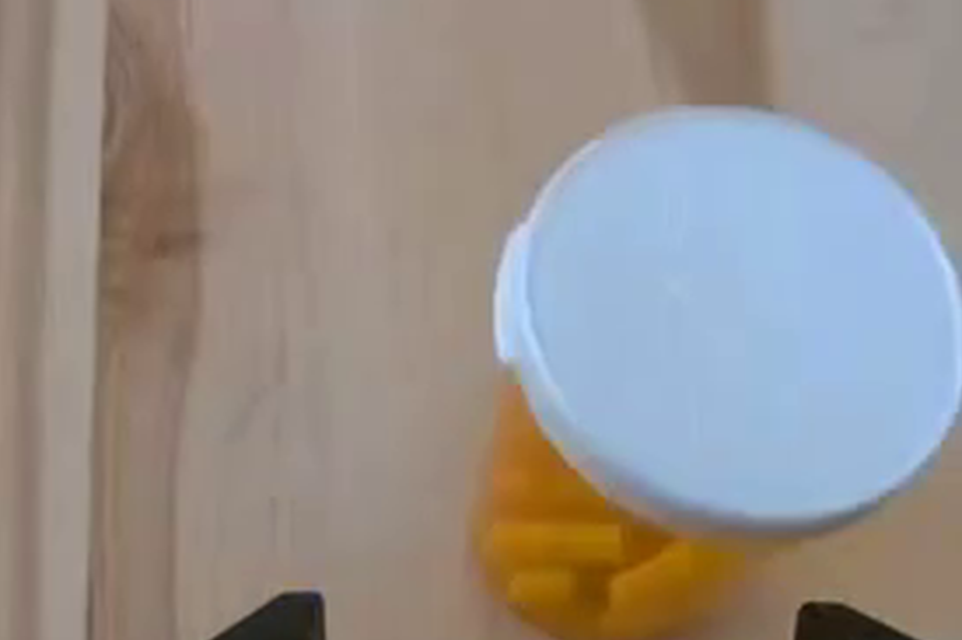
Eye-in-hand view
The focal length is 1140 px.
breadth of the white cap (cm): 5
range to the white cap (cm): 12
